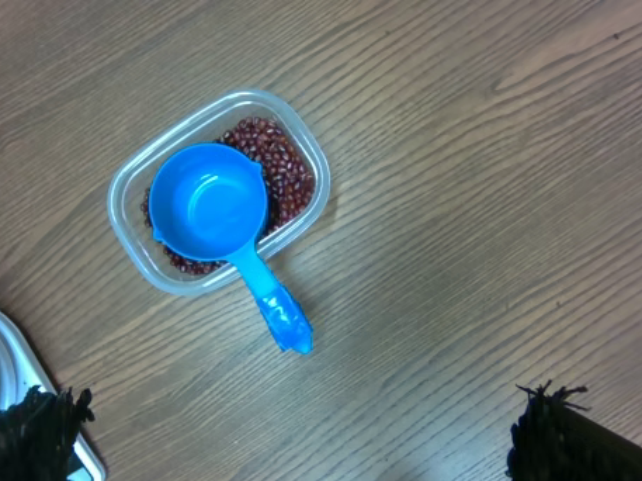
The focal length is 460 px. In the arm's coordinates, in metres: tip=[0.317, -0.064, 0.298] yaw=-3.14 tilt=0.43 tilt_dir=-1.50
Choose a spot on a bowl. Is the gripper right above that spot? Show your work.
Bowl: at (240, 104)
Spot straight below the gripper: (313, 292)
Error right in the image ≈ -0.056 m
Error up in the image ≈ 0.147 m
Image right, in the arm's axes = (cos(yaw), sin(yaw)) = (cos(-3.14), sin(-3.14)) = (-1.000, -0.002)
Image up, in the arm's axes = (-sin(yaw), cos(yaw)) = (0.002, -1.000)
Move = error right * image right + error up * image up = -0.056 * (-1.000, -0.002) + 0.147 * (0.002, -1.000) = (0.056, -0.147) m
Goal = tip + move = (0.317, -0.064) + (0.056, -0.147) = (0.373, -0.211) m
Length of the move = sqrt(0.056^2 + (-0.147)^2) = 0.157 m
Lined up (within 0.02 m)? 0.157 >= 0.02, so no
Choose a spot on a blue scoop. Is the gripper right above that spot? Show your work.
Blue scoop: at (210, 194)
Spot straight below the gripper: (313, 292)
Error right in the image ≈ -0.085 m
Error up in the image ≈ 0.082 m
Image right, in the arm's axes = (cos(yaw), sin(yaw)) = (cos(-3.14), sin(-3.14)) = (-1.000, -0.002)
Image up, in the arm's axes = (-sin(yaw), cos(yaw)) = (0.002, -1.000)
Move = error right * image right + error up * image up = -0.085 * (-1.000, -0.002) + 0.082 * (0.002, -1.000) = (0.085, -0.082) m
Goal = tip + move = (0.317, -0.064) + (0.085, -0.082) = (0.402, -0.146) m
Length of the move = sqrt(0.085^2 + (-0.082)^2) = 0.118 m
Lined up (within 0.02 m)? 0.118 >= 0.02, so no
